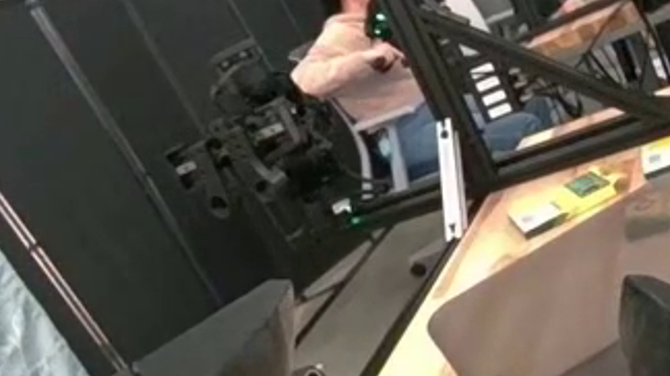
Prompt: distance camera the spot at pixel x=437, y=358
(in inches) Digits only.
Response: 21

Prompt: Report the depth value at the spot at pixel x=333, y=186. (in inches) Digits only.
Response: 37

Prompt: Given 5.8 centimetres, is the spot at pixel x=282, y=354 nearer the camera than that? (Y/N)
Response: N

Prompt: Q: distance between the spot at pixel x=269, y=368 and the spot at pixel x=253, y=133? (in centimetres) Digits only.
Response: 82

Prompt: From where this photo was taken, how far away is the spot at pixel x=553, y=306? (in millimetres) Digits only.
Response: 399

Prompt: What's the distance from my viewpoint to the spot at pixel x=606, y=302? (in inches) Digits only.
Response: 16

